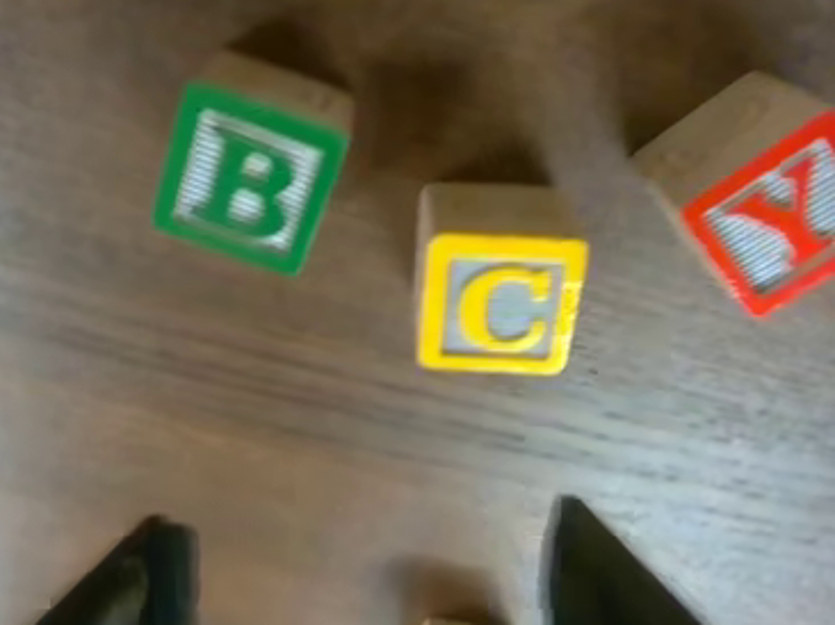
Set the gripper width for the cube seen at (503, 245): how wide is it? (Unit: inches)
1.2 inches wide.
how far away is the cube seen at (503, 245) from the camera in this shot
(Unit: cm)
Roughly 13.9 centimeters.
